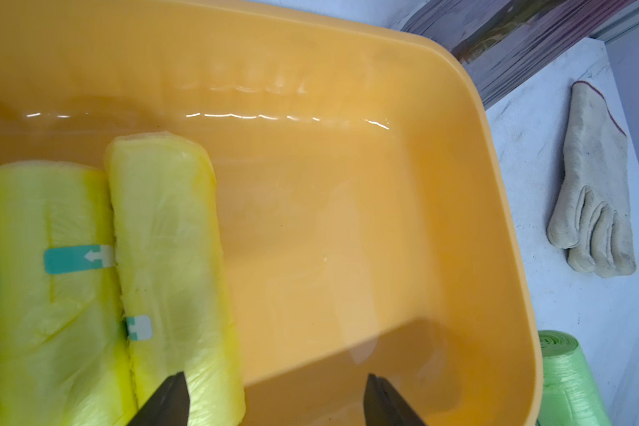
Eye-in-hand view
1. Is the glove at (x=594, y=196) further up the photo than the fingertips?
Yes.
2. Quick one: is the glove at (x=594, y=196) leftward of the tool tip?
No.
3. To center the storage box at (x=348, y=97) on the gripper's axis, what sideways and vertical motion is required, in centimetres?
To line the gripper up with the storage box at (x=348, y=97) in its own frame, it should move 5cm to the right and 8cm up.
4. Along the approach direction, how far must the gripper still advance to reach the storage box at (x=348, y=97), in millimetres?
In the gripper's forward direction, the gap from the tips to the storage box at (x=348, y=97) measures 172mm.
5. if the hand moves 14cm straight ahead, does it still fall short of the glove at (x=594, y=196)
Yes.
